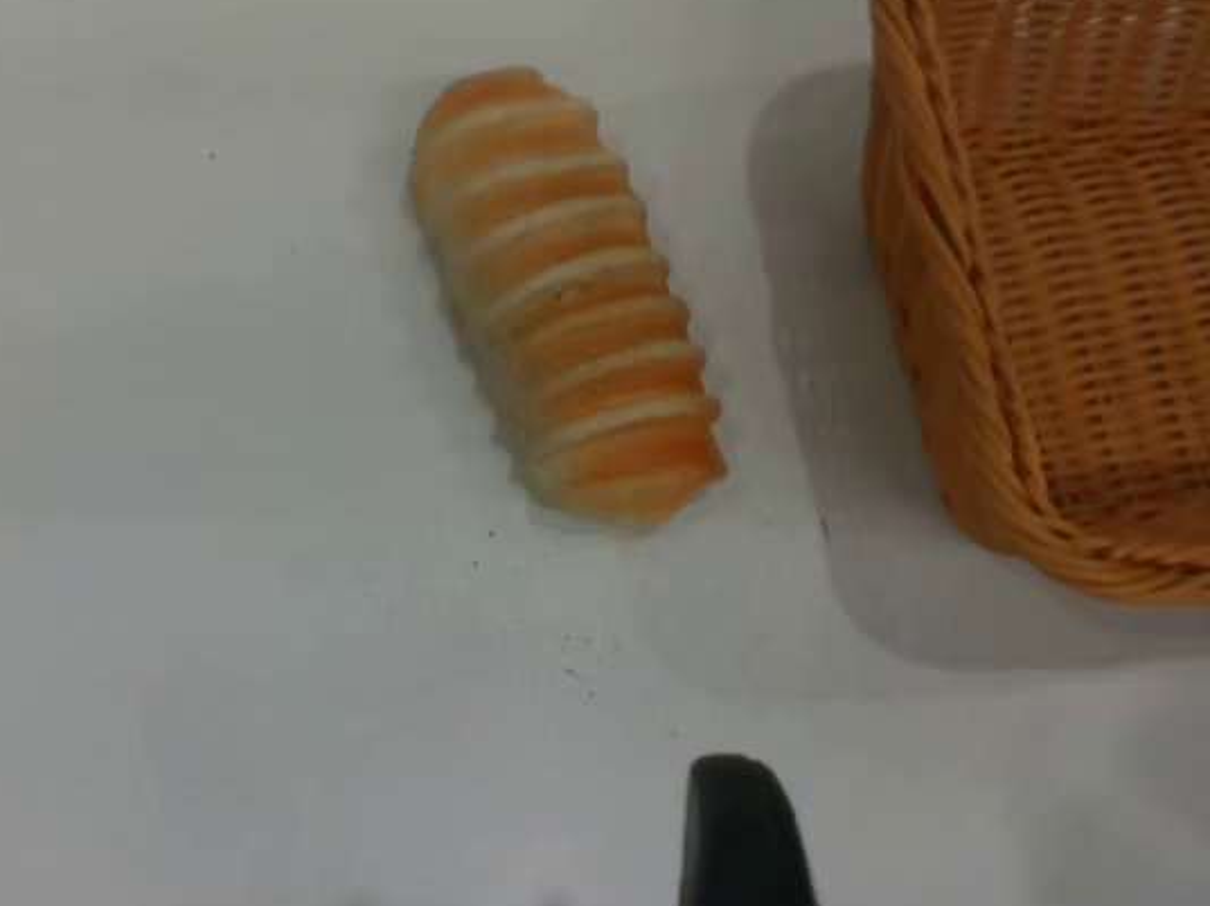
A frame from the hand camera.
The width of the bread is 64 mm.
